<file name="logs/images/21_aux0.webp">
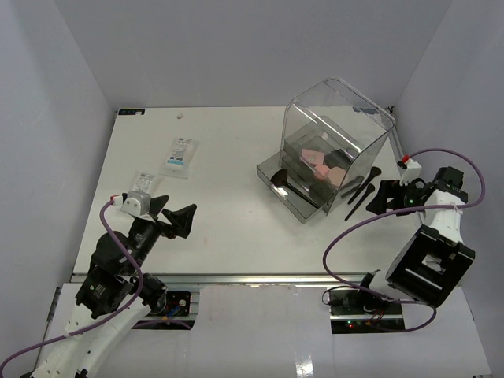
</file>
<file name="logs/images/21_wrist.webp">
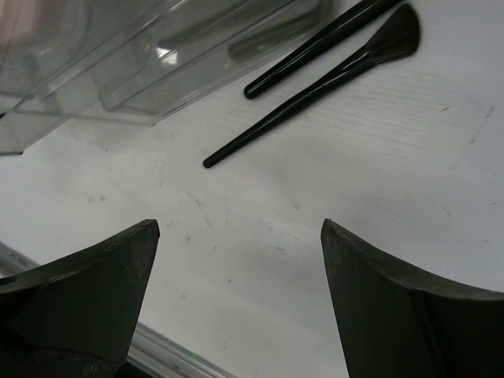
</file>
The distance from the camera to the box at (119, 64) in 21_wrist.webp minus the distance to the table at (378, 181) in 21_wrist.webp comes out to six centimetres.
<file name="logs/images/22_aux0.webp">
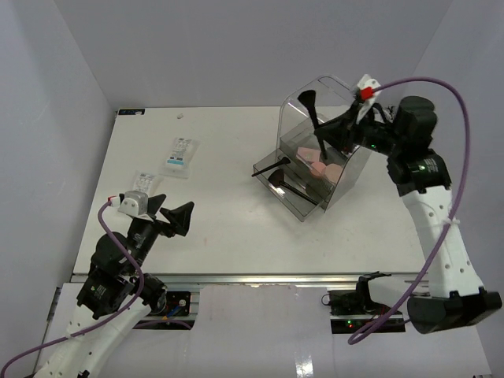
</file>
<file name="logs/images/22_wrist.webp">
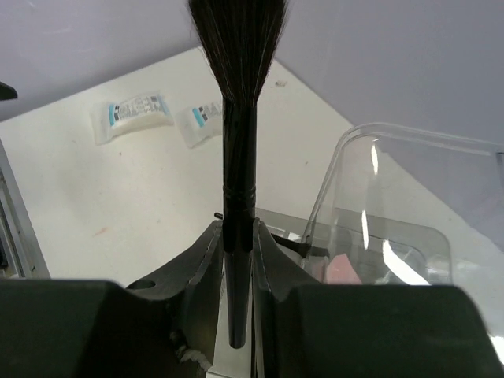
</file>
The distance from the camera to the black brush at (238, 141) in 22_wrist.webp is twelve centimetres.
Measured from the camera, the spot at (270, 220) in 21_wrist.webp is twenty-four centimetres away.
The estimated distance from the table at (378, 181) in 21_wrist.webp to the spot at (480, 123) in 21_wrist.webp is seven centimetres.
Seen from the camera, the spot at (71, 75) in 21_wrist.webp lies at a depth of twenty-nine centimetres.
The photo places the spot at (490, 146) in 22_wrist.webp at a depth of fifty centimetres.
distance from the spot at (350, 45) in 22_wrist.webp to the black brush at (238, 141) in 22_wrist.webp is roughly sixty-two centimetres
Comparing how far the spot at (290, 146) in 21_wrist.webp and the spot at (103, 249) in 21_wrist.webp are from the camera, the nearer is the spot at (103, 249) in 21_wrist.webp.
